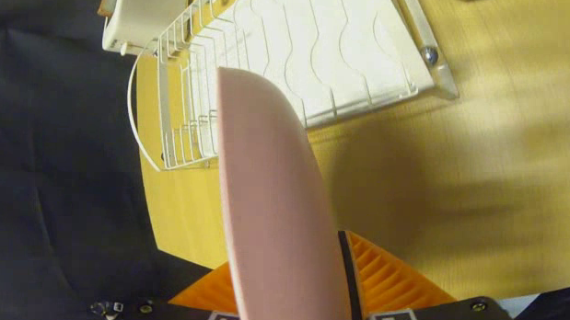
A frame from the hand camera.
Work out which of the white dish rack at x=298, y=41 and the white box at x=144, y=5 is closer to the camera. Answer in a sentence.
The white dish rack is nearer the lens.

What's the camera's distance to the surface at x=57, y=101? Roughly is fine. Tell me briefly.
Approximately 0.80 meters.

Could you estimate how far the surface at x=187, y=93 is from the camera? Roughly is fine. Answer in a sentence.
I'd say 0.52 meters.

